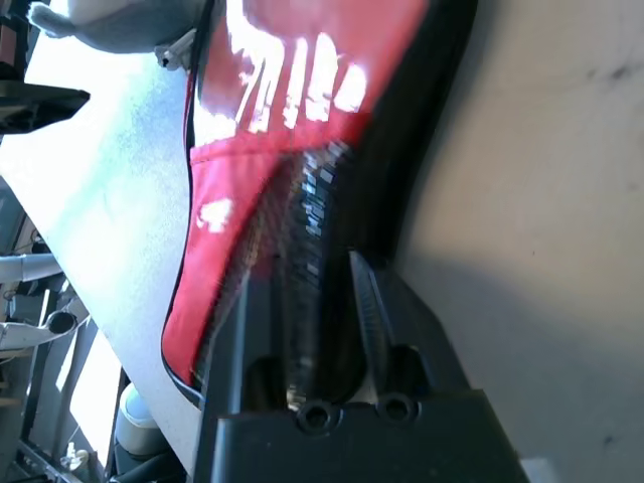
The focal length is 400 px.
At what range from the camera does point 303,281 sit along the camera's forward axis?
131mm

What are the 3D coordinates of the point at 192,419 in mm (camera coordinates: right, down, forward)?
(-72, 104, 230)

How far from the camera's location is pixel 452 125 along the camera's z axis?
0.154 meters

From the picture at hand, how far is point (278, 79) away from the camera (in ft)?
0.527

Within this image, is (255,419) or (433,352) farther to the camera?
(433,352)

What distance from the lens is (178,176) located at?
27.1cm

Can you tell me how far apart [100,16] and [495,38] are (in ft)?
0.700

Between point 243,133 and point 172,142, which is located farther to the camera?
point 172,142

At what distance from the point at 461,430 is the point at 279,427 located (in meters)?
0.029

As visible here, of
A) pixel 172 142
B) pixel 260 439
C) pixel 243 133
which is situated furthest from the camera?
pixel 172 142

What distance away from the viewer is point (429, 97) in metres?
0.139

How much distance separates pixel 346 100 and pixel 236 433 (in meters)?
0.104

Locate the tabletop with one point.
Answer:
[543,303]

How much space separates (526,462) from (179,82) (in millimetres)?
288

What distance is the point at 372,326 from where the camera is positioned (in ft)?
0.336

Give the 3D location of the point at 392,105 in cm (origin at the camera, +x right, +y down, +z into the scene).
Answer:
(2.4, -4.3, 12.6)

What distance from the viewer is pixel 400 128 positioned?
0.133m

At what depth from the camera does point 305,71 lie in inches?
5.89
